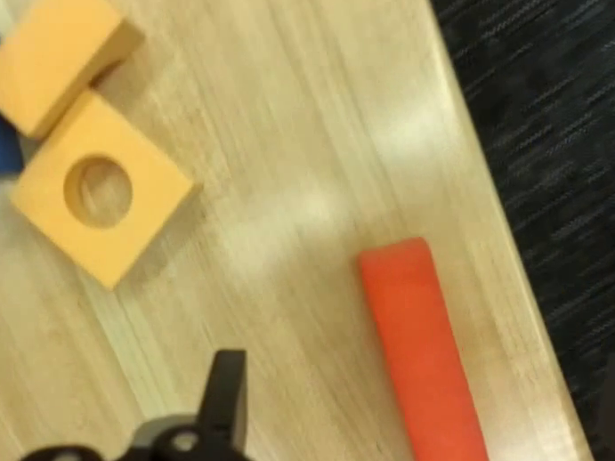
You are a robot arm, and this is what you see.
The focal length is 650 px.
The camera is 36.9 cm above the table.
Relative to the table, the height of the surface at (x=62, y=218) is 2.6 cm.
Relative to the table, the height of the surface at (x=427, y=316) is 3.8 cm.
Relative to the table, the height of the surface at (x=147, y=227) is 2.8 cm.
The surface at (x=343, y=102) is 0.0 cm above the table.
